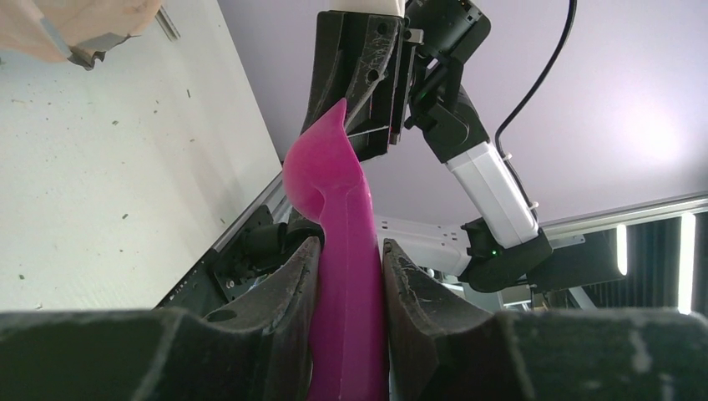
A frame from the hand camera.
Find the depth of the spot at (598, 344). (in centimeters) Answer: 3.2cm
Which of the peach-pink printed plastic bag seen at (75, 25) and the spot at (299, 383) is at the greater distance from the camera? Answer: the peach-pink printed plastic bag seen at (75, 25)
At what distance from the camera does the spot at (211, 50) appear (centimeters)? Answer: 57.7cm
